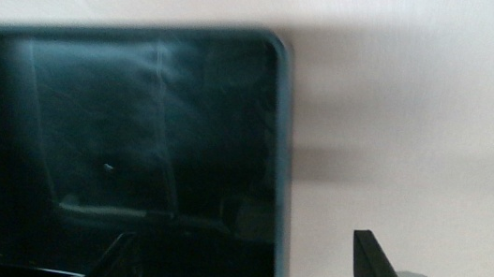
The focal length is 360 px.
Question: am i left of the box at pixel (129, 162)
(yes/no)
Answer: No

Question: Given the gripper's current pointing direction, how far ahead of the fingertips is the box at pixel (129, 162) in centimetres? Just the number.
Answer: 13.4

